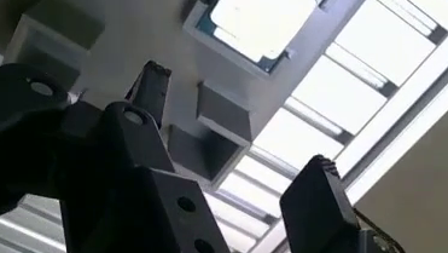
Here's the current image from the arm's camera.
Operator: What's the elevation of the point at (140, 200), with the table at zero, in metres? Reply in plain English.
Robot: Measured up from the table, the point at (140, 200) is at 0.185m.
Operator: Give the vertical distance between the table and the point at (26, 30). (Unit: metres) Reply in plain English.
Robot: Measured up from the table, the point at (26, 30) is at 0.040m.
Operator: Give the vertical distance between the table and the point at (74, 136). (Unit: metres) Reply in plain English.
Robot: Measured up from the table, the point at (74, 136) is at 0.166m.
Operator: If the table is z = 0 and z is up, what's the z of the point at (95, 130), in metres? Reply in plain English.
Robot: Relative to the table, the height of the point at (95, 130) is 0.163m.
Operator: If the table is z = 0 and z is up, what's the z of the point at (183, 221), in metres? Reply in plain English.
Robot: Measured up from the table, the point at (183, 221) is at 0.191m.
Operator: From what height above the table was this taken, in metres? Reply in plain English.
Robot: The lens's height over the table is 0.251m.
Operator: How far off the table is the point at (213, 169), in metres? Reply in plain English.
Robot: The point at (213, 169) is 0.035m above the table.
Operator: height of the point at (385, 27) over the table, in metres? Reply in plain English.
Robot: The point at (385, 27) is 0.000m above the table.
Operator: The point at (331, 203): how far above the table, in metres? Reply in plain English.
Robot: Measured up from the table, the point at (331, 203) is at 0.150m.
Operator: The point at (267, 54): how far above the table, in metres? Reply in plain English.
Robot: The point at (267, 54) is 0.019m above the table.
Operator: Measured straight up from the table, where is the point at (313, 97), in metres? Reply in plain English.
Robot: The point at (313, 97) is 0.000m above the table.
